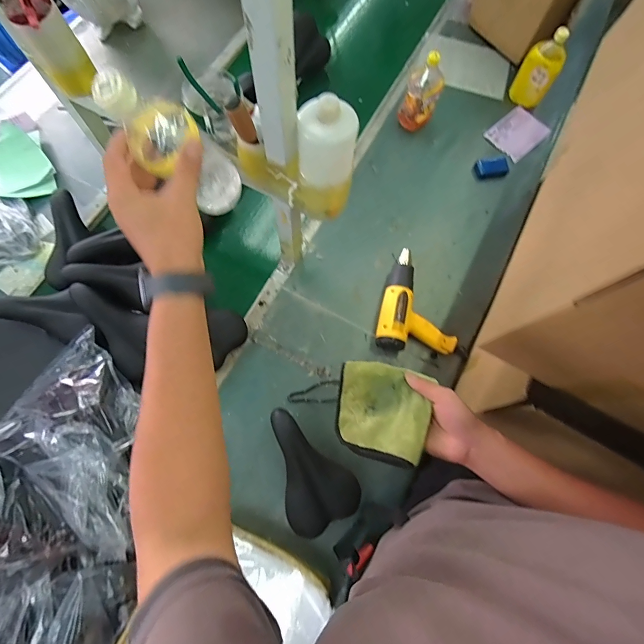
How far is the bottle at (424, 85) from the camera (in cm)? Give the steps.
Edge pixels: (439, 51), (405, 130)
Real size: about 25.4 cm
Size in pixels = sqrt((439 - 405)^2 + (130 - 51)^2) = 86 px
Focal length: about 360 px
Distance from the camera = focal length * real size / size in pixels = 360 * 25.4 / 86 = 106.3 cm
